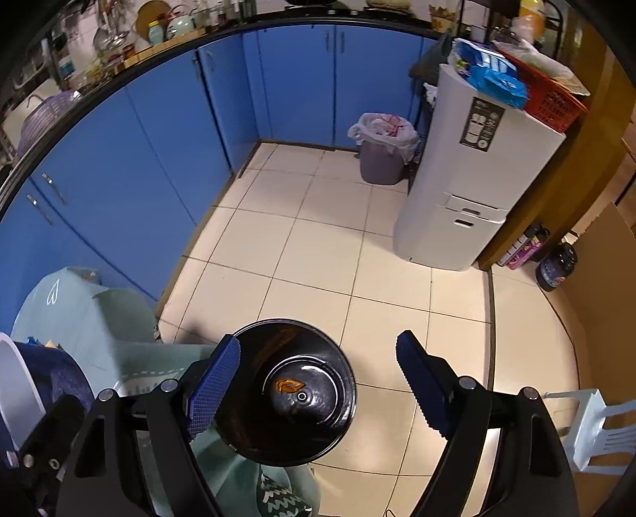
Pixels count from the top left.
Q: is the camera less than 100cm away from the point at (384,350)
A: Yes.
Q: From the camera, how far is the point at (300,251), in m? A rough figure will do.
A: 0.94m.
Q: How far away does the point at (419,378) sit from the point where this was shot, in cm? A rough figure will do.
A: 8cm.
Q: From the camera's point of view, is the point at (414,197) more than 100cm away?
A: No.
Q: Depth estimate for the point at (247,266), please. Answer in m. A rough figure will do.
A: 0.91m.
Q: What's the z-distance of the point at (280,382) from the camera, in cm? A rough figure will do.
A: 48cm.
